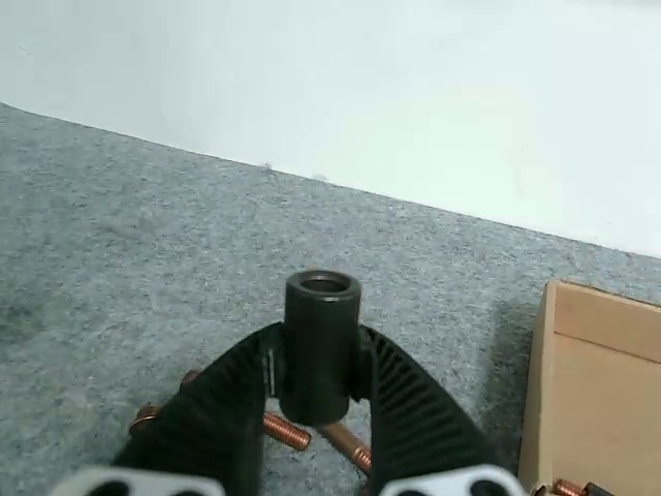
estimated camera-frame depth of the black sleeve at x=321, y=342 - 12 centimeters
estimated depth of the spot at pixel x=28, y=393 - 24 centimeters
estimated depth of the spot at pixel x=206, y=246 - 37 centimeters
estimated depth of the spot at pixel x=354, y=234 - 40 centimeters
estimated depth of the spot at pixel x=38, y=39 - 52 centimeters
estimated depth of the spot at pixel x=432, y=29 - 39 centimeters
